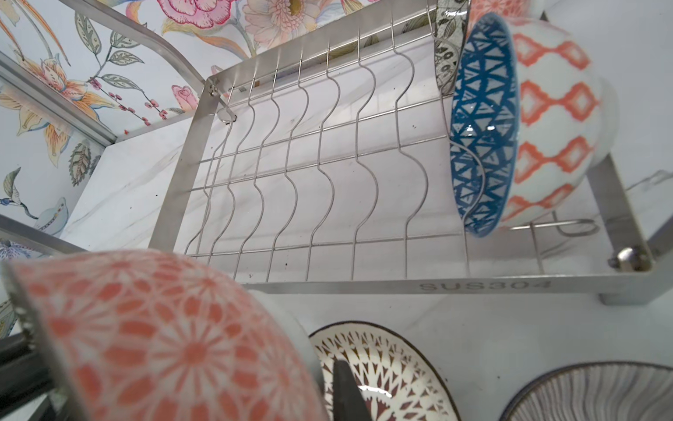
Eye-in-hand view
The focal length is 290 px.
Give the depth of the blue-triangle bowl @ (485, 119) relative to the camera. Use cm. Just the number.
23
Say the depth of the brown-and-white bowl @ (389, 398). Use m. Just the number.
0.20
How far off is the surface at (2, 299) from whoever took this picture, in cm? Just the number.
47
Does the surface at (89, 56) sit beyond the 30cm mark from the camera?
yes
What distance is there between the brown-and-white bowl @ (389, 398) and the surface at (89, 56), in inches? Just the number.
26
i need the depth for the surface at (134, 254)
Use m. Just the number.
0.06
